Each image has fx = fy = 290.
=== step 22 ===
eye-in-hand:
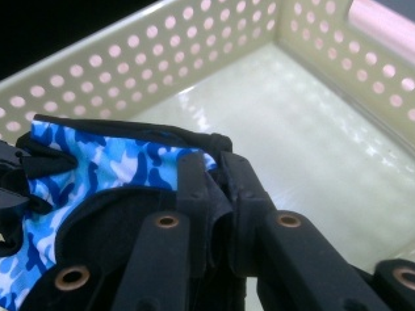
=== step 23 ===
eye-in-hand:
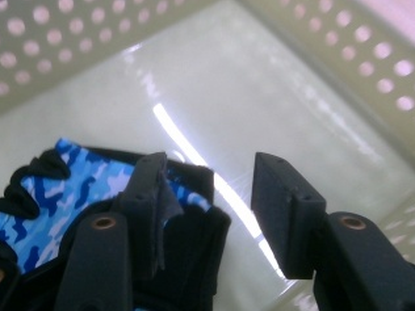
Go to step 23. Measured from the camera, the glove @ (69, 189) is 147 millimetres away.
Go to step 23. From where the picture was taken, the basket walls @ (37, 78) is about 179 millimetres away.
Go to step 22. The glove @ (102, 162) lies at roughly 98 millimetres from the camera.
